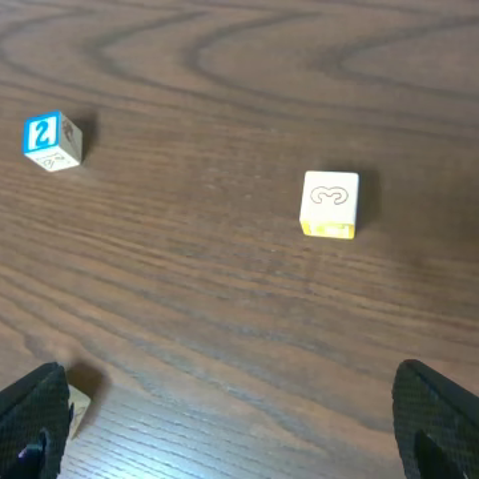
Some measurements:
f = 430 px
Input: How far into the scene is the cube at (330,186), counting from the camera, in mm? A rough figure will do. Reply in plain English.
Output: The cube at (330,186) appears at a camera distance of 241 mm.
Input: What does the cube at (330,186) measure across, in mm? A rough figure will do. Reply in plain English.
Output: The real width of the cube at (330,186) is roughly 29 mm.
